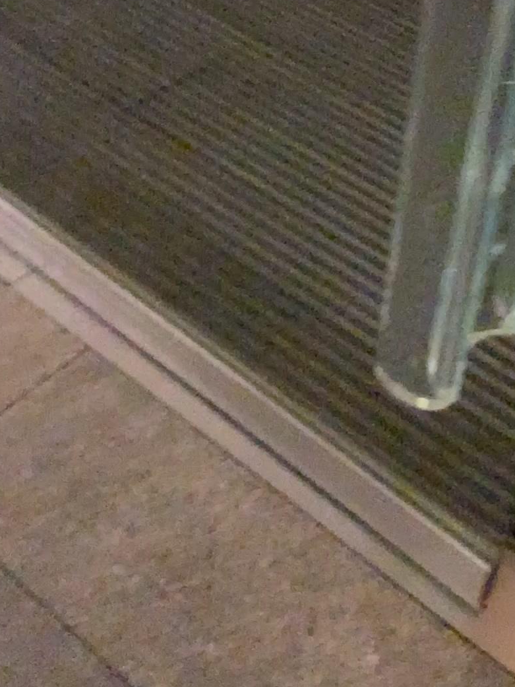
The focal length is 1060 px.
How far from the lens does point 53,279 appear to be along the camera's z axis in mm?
1710

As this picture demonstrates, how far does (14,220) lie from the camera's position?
1.77 meters

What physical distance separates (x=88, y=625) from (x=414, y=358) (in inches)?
24.3

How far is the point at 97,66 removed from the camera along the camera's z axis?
2.10 m

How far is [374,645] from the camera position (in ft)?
4.33

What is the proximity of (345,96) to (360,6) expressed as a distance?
0.34 meters

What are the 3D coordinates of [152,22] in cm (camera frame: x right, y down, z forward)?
(-22, -68, 221)

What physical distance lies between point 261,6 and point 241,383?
1053mm

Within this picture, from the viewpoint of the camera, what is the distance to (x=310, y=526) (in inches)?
56.1

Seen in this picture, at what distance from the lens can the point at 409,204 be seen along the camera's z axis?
6.10ft

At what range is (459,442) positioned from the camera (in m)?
1.53

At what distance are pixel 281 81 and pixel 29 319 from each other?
75 cm

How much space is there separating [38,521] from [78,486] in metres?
0.07

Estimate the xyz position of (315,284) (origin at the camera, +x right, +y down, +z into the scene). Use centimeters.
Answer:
(9, -10, 172)

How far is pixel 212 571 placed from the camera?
1.39m

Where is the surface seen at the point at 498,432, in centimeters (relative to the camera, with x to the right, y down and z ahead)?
(35, 13, 154)

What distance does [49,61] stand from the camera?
2.11 m
